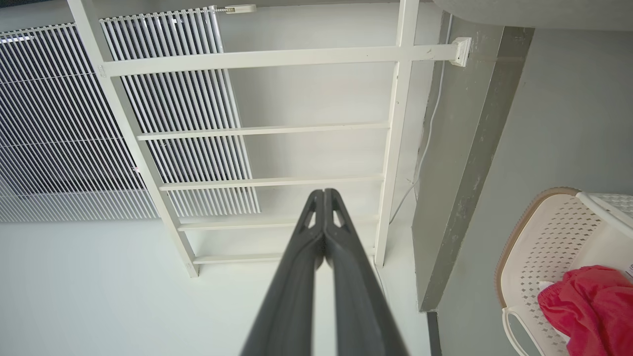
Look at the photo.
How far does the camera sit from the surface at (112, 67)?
~65.4 cm

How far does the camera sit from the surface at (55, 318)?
~102.9 cm

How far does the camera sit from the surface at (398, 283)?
~107.5 cm

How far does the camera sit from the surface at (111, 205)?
~112.5 cm

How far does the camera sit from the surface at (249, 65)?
~66.6 cm

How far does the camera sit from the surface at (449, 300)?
~93.7 cm

